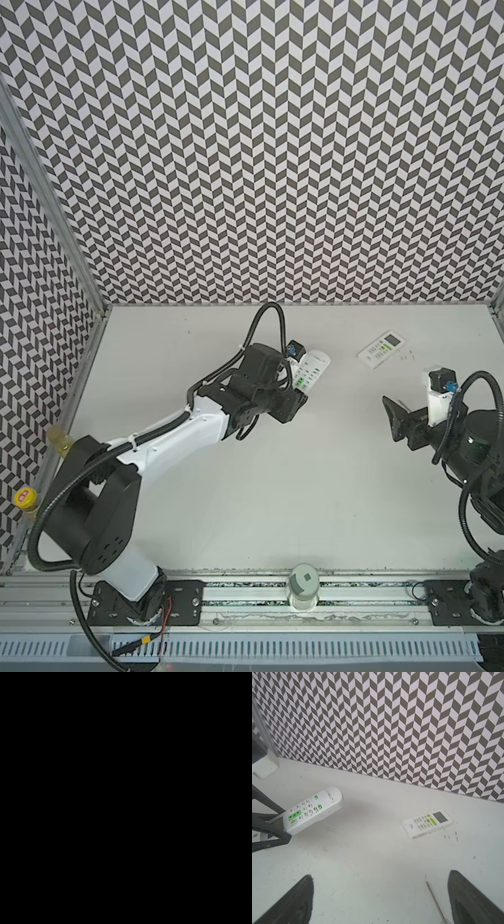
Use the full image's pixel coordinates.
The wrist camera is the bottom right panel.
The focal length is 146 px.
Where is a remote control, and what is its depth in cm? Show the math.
Location: (313, 808)
Opposite edges: (306, 799), (317, 821)
Apparent span = √((317 − 306)² + (821 − 799)²) = 25 px
Physical span ≈ 4.6 cm
Distance from the camera = focal length × physical span ÷ apparent span = 146 × 4.6 ÷ 25 = 26.9 cm
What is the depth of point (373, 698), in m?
0.47
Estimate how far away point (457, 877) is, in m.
0.08
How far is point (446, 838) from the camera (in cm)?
39.5
